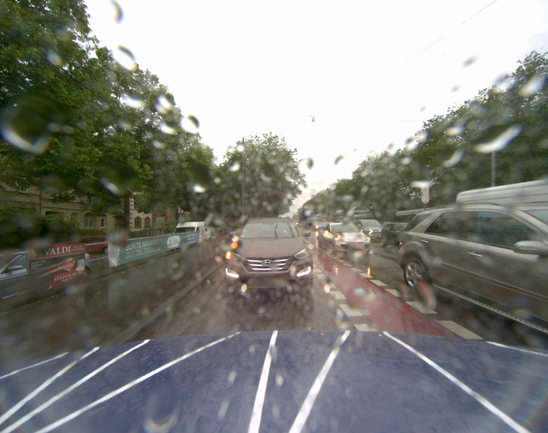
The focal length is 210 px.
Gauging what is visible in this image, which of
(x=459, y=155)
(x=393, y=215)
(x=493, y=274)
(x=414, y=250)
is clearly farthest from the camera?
(x=393, y=215)

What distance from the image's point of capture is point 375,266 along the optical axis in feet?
25.0

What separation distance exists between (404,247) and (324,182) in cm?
3627

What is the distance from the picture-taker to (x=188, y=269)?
7120 mm

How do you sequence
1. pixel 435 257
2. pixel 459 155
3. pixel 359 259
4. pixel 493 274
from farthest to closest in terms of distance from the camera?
1. pixel 459 155
2. pixel 359 259
3. pixel 435 257
4. pixel 493 274

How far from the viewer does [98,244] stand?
16.5 meters

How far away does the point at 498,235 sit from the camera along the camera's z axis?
2980 mm

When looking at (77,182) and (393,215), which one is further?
(393,215)

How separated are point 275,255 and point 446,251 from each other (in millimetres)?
2976

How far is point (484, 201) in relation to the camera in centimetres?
619

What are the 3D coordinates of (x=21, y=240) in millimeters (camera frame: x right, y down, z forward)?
(-19060, 1804, 16245)

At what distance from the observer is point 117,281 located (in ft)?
19.1

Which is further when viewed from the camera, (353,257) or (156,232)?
(156,232)

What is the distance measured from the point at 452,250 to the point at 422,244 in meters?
0.75

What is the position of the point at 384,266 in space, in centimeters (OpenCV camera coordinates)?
(395, 179, 757)

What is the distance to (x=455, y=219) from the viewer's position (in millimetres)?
3676

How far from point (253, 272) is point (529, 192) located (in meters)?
6.80

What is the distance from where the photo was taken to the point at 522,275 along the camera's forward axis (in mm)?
2431

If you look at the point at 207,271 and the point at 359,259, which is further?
the point at 359,259

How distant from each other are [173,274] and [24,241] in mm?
18809

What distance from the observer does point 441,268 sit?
3615mm

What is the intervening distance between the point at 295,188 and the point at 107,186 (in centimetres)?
4022

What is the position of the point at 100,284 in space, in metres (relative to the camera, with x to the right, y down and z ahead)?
(-4.40, 1.72, 5.40)
